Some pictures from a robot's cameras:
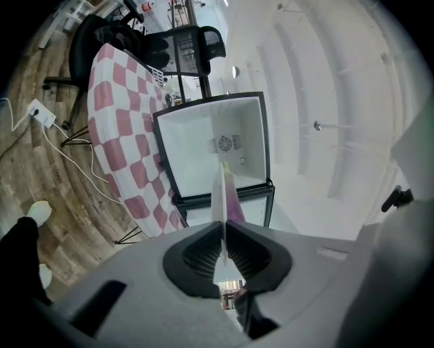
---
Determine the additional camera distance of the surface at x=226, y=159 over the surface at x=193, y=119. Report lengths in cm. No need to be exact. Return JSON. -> {"estimate_cm": 11}
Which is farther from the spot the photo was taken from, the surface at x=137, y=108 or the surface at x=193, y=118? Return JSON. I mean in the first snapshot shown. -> {"estimate": "surface at x=193, y=118"}
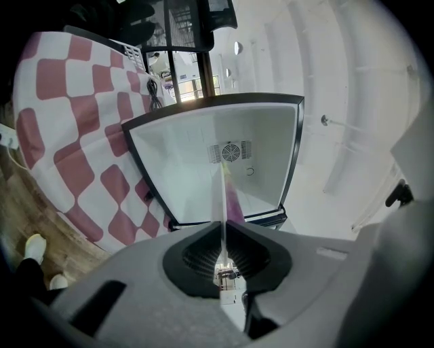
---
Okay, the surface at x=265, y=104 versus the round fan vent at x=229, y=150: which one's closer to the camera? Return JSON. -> {"estimate": "surface at x=265, y=104"}
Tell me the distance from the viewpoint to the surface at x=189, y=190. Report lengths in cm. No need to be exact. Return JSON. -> {"estimate_cm": 54}
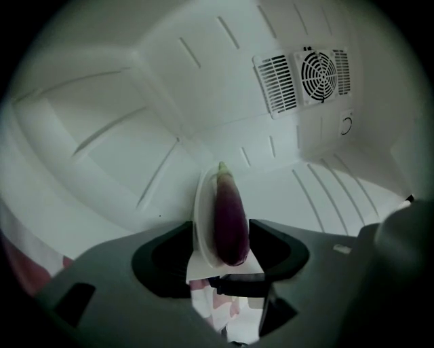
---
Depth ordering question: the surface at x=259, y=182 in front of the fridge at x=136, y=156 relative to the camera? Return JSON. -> {"estimate": false}
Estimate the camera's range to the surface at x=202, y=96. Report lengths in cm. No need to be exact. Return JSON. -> {"estimate_cm": 14}
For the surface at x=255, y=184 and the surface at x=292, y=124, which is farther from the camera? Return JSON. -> {"estimate": "surface at x=255, y=184"}
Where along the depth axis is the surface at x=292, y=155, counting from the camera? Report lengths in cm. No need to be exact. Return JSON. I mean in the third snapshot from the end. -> {"estimate_cm": 322}
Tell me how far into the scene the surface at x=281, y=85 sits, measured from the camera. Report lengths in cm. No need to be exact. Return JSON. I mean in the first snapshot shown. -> {"estimate_cm": 266}
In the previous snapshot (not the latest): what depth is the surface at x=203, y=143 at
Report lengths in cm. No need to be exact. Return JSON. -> {"estimate_cm": 46}
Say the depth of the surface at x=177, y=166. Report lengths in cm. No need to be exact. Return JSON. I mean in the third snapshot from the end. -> {"estimate_cm": 51}
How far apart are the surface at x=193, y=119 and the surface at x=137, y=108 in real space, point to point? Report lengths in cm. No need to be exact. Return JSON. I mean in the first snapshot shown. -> {"estimate_cm": 31}
